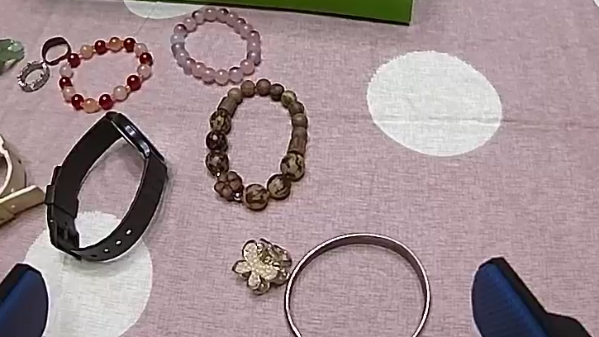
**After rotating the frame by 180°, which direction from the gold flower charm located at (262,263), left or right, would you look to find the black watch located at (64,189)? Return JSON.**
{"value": "right"}

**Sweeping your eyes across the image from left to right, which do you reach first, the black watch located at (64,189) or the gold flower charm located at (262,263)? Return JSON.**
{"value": "the black watch"}

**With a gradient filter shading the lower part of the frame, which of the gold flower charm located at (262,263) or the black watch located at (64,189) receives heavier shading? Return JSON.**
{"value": "the gold flower charm"}

